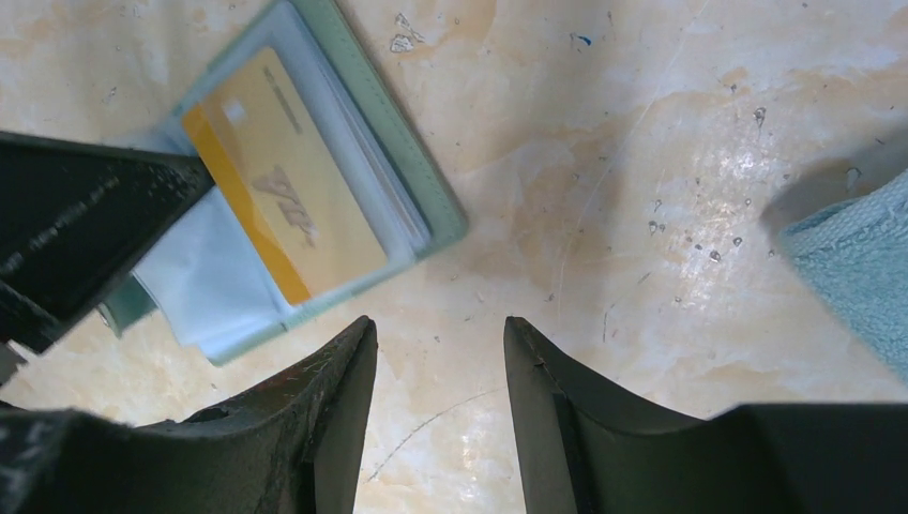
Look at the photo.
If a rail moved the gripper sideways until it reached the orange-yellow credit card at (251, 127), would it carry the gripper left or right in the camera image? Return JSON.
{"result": "left"}
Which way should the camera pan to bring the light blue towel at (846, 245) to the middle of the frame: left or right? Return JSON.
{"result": "right"}
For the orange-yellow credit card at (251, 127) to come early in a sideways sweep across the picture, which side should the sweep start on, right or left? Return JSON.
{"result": "left"}
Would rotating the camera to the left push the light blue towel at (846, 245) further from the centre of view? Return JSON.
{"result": "yes"}
